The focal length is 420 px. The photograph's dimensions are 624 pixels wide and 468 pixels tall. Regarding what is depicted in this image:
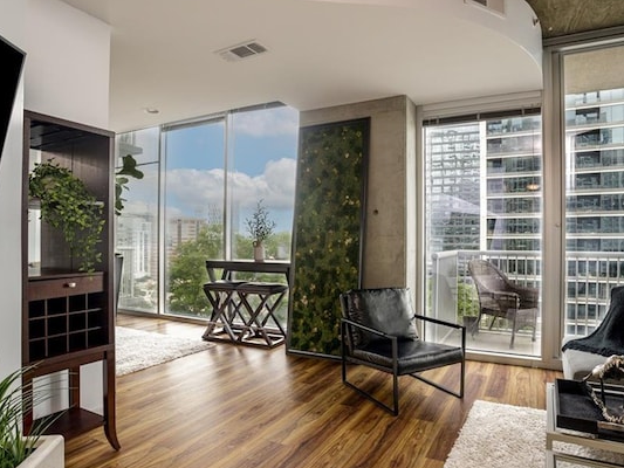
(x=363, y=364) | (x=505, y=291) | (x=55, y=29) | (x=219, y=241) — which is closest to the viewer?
(x=55, y=29)

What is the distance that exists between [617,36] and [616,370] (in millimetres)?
3053

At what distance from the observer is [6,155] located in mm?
2012

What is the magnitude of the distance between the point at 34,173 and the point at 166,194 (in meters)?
4.00

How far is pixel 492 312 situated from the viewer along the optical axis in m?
4.04

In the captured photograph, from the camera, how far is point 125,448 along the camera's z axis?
245 centimetres

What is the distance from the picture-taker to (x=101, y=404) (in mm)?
2760

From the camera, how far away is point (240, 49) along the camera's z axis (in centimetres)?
318

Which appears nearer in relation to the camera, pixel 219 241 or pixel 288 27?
pixel 288 27

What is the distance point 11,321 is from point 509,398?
3.17 m

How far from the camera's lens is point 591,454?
7.31 feet

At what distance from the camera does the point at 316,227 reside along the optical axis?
14.5ft

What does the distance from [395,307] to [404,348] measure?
0.47 meters

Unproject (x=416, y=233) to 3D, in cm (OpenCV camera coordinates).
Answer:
(107, -1, 430)

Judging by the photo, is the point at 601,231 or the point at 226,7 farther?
the point at 601,231

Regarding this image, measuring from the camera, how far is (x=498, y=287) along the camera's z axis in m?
4.00

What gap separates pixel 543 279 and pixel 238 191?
3.70 meters

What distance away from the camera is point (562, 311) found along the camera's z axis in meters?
3.72

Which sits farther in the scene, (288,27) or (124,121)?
(124,121)

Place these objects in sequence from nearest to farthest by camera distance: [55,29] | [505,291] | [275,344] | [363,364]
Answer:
[55,29], [363,364], [505,291], [275,344]

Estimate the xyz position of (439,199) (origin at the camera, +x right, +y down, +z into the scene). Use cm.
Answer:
(130, -35, 428)

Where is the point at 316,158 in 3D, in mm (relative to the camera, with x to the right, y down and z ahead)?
(53, -788, 4449)

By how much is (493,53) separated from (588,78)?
4.07 feet
